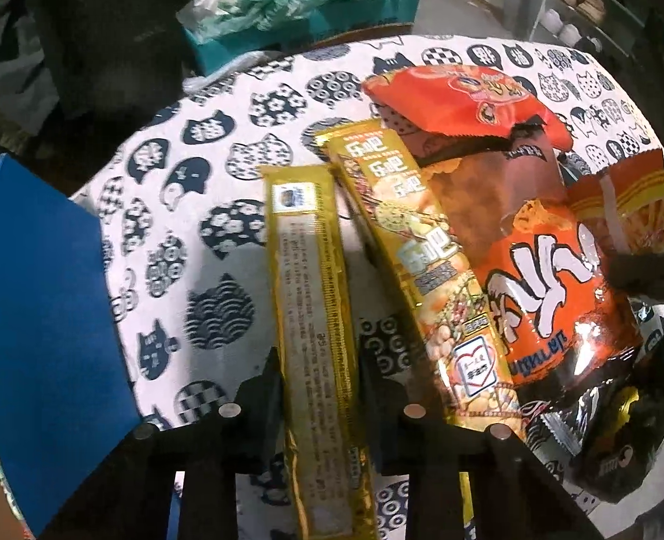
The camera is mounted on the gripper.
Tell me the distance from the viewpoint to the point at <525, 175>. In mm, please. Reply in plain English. Close to 110 mm.
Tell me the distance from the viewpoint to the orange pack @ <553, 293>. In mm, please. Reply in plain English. Close to 103 mm.
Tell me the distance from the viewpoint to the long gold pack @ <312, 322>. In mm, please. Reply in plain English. Close to 112 mm.
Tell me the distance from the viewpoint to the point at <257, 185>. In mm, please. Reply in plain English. Close to 163 mm.
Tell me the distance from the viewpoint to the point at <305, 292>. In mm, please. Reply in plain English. Close to 116 mm.
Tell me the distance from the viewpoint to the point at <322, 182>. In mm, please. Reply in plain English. Close to 134 mm.
